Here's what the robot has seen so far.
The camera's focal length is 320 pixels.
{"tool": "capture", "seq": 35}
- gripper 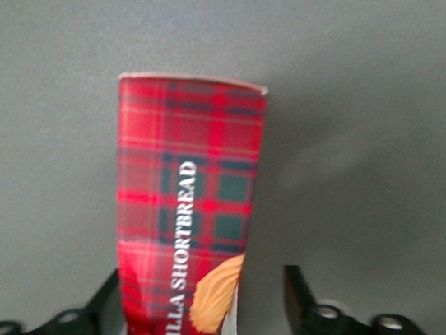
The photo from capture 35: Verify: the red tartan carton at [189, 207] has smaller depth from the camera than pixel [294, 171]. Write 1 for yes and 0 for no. 1
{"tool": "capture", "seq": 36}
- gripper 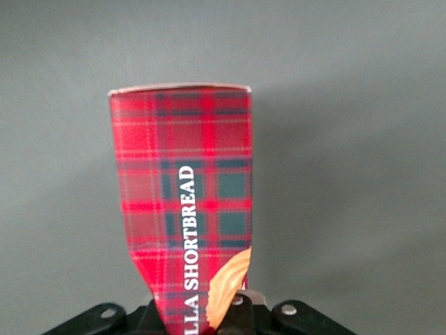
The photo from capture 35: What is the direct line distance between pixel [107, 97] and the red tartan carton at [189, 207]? 12.3 cm.
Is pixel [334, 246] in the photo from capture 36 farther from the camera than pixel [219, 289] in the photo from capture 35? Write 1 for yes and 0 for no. 1
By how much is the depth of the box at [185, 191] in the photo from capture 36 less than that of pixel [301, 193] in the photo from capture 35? 10.7 cm.
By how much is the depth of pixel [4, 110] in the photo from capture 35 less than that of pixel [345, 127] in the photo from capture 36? 11.2 cm.
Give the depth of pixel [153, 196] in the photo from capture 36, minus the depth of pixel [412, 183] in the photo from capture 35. -10.2 cm.
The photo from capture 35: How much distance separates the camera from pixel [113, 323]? 12.9 cm.
